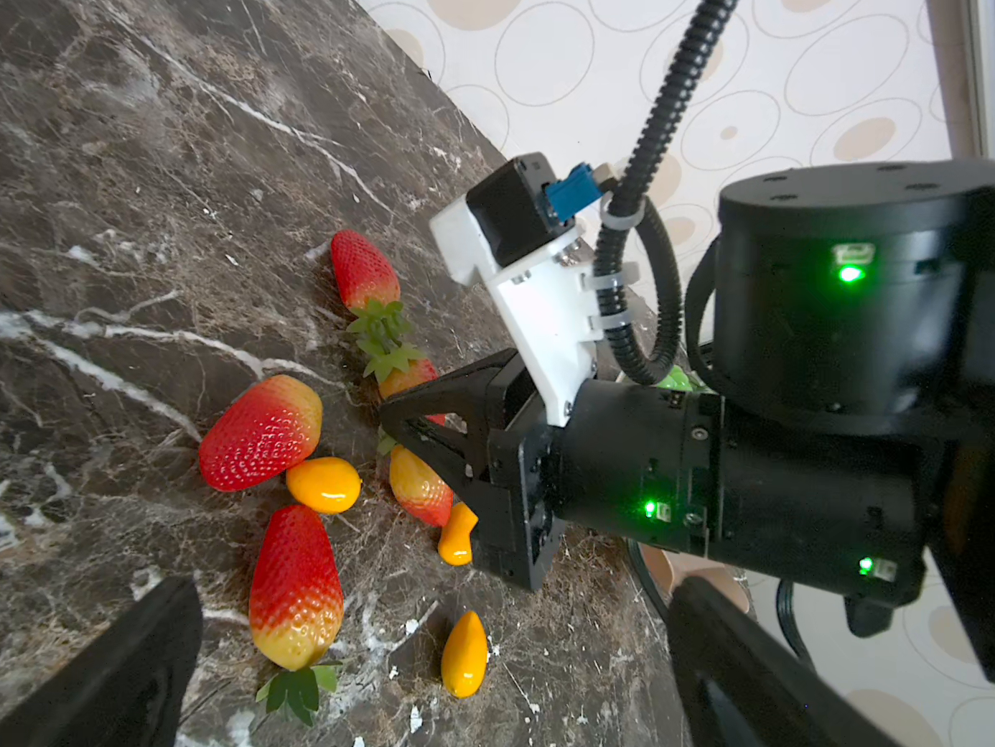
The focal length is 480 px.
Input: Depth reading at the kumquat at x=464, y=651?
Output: 10.4 inches
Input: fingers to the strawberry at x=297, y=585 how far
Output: 5.1 inches
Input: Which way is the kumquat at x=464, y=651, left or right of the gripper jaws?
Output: Right
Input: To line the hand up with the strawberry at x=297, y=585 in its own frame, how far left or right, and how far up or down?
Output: 2.2 inches left / 3.6 inches down
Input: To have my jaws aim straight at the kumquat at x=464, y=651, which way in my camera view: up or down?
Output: Down
